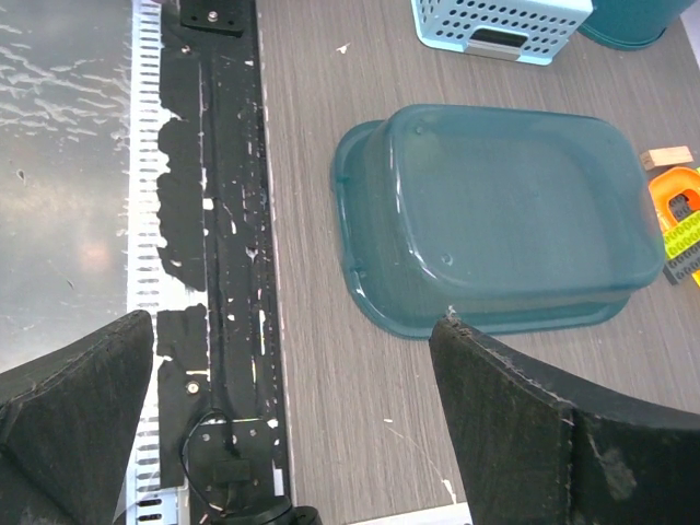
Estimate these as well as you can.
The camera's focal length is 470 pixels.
camera range to pixel (56, 502) (inches)	3
distance from pixel (681, 156) to pixel (614, 247) (inches)	12
pixel (614, 247) distance from lens (inches)	20
